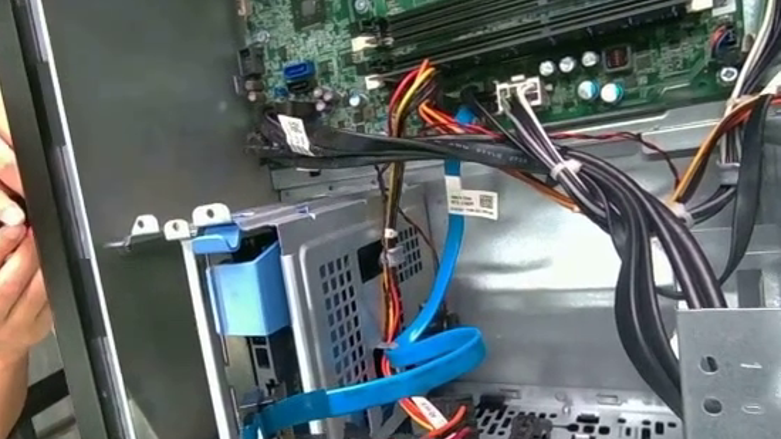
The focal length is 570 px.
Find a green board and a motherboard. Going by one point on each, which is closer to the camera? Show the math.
Green board: pixel (300, 23), depth ~ 32.1 cm
Motherboard: pixel (599, 0), depth ~ 24.0 cm
Comparison: 24.0 < 32.1
Answer: motherboard
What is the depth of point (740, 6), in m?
0.222
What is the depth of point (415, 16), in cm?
28.2
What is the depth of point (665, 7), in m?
0.211
